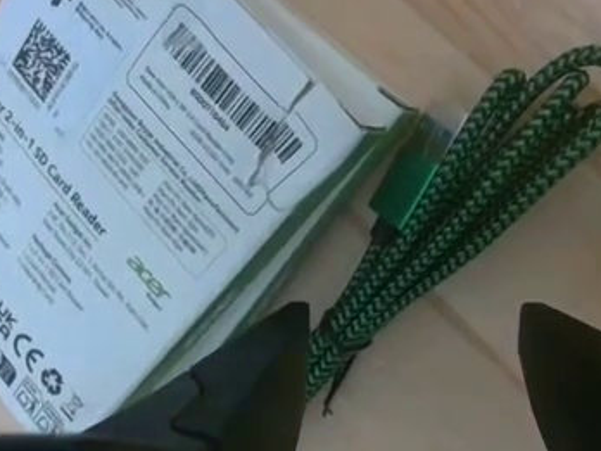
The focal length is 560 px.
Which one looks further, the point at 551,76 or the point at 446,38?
the point at 446,38

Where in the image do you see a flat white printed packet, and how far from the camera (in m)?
(137, 137), 0.121 m

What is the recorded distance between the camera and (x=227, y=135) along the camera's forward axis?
0.366 feet

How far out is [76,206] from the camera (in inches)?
5.13

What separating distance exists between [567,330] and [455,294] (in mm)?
44

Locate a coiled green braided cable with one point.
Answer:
(474,208)

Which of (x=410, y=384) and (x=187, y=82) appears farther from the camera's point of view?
(x=410, y=384)

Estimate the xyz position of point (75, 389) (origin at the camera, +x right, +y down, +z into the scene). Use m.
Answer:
(-0.052, 0.039, 0.138)

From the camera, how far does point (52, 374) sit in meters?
0.140

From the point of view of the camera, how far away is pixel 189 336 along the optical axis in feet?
0.414

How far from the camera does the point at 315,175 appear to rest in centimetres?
10.4

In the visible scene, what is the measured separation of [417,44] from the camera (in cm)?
12.7

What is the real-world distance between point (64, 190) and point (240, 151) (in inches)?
1.82

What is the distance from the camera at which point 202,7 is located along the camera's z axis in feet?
0.363

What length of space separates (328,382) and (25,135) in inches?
3.69

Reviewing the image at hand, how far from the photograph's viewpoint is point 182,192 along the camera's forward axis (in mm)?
118

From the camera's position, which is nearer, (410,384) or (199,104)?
(199,104)

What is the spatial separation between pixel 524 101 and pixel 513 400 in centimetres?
6.9

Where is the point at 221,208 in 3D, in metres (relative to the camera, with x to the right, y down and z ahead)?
(-0.015, -0.003, 0.114)
